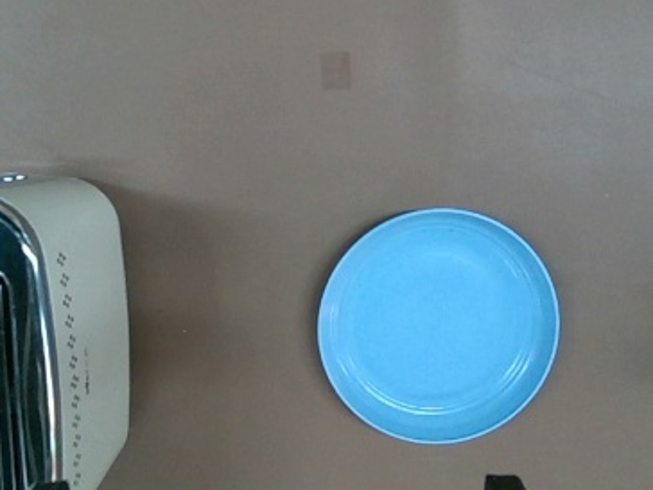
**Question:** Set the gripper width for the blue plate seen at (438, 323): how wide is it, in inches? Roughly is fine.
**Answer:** I'd estimate 8 in.

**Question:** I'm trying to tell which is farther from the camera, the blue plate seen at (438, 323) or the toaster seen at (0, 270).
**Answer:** Probably the blue plate.

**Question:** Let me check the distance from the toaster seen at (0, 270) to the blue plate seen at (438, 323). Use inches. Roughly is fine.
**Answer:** 13 in or so.

